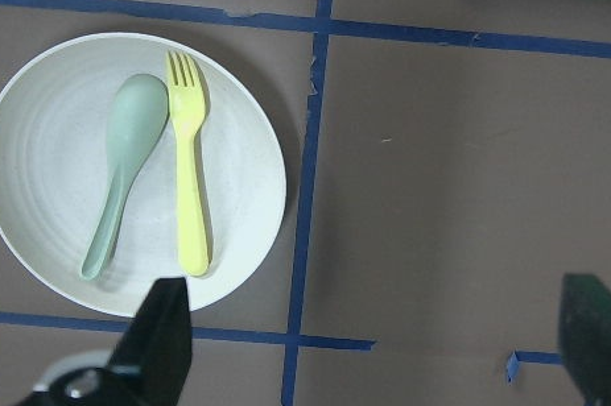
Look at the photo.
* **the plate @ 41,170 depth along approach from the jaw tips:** 9.9 in
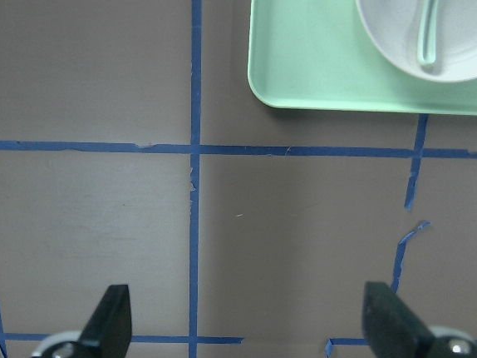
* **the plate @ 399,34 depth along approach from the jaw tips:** 10.4 in
